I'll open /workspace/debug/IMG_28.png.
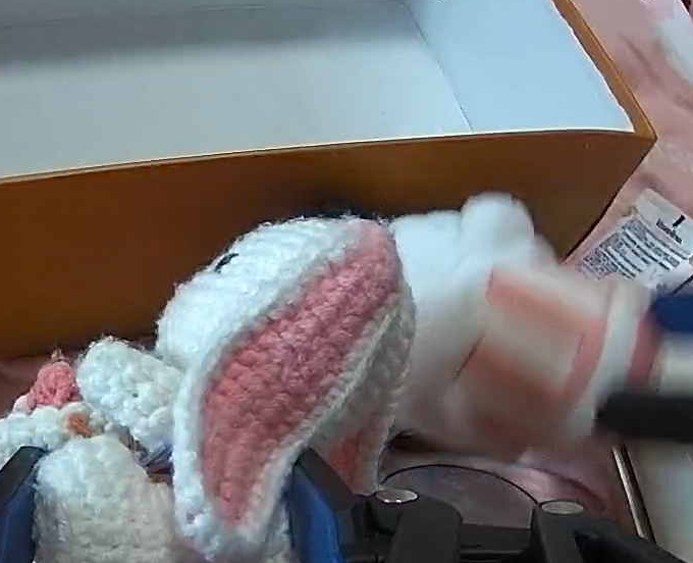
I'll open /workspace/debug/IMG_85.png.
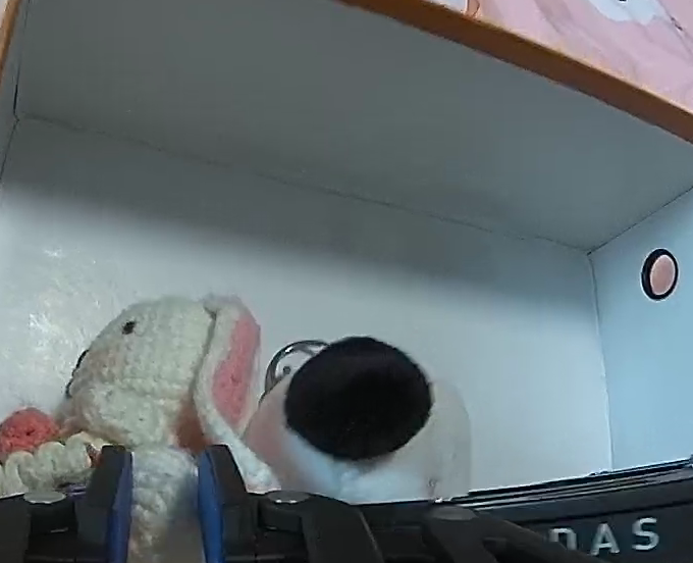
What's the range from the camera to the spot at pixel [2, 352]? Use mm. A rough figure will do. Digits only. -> 240
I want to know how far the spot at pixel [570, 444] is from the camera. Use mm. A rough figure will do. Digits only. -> 340
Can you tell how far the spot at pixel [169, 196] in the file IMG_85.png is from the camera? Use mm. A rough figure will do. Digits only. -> 293
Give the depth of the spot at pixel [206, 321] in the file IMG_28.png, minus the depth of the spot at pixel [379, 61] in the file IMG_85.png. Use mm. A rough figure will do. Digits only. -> -114
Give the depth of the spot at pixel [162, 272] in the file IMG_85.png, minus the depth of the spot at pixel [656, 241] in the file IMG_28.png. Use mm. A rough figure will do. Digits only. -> -76
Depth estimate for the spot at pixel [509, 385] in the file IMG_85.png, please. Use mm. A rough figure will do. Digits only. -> 336
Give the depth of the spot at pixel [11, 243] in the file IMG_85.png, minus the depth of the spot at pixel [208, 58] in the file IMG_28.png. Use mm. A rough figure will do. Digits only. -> -155
